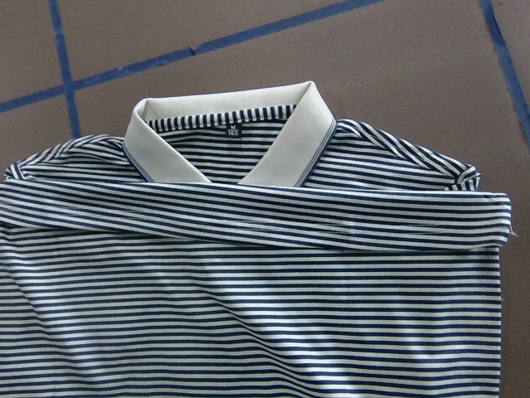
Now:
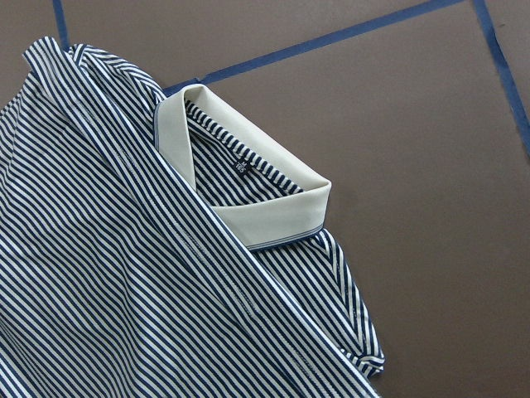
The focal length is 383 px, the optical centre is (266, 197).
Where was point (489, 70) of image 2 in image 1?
[486, 48]
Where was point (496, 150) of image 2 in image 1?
[492, 128]
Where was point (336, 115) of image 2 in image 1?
[332, 89]
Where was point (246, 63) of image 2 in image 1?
[241, 34]
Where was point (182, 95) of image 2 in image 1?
moved
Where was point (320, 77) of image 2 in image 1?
[316, 50]
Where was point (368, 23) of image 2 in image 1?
out of view
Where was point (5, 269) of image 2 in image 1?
out of view
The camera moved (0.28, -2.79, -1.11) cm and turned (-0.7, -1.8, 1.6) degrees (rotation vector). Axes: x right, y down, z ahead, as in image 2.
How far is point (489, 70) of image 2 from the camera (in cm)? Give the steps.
In image 1: (486, 48)
Lens distortion: small
Without the rotation = (486, 48) rotated by (0.7, 1.8, -1.6) degrees = (499, 33)
Parallax in y = 33 − 70 = -37 px
Pixels from centre = 33 − 197 = -164 px
Depth = (focal length × move down − pixels from centre × move ahead) / parallax = (383 × (-2.79) − (-164) × (-1.11)) / (-37) = (-1068.57 − 182.04) / (-37) = -1250.61 / (-37) = 33.8 cm
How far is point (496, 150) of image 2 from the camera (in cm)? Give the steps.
In image 1: (492, 128)
Lens distortion: small
Without the rotation = (492, 128) rotated by (0.7, 1.8, -1.6) degrees = (507, 115)
Parallax in y = 115 − 150 = -35 px
Pixels from centre = 115 − 197 = -82 px
Depth = (focal length × move down − pixels from centre × move ahead) / parallax = (383 × (-2.79) − (-82) × (-1.11)) / (-35) = (-1068.57 − 91.02) / (-35) = -1159.59 / (-35) = 33.1 cm
